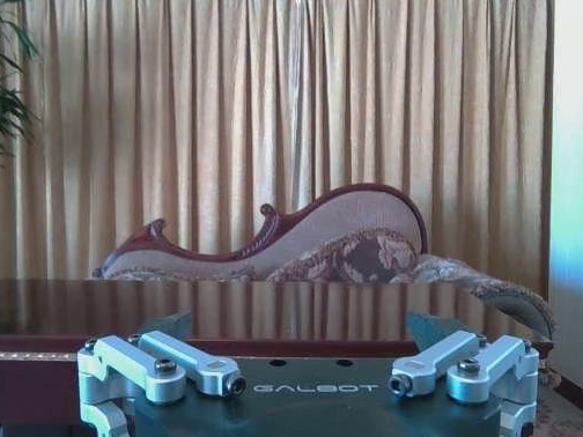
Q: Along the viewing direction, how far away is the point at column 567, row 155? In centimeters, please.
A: Estimated at 233.1 centimeters.
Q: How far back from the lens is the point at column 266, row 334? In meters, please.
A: The camera is 0.749 meters from the point at column 266, row 334.
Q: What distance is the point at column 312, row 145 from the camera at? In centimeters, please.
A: About 286.0 centimeters.
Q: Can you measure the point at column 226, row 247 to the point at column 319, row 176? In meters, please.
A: 0.749 meters
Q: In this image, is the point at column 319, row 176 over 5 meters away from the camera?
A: No
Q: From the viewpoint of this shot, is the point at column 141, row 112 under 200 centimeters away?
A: No
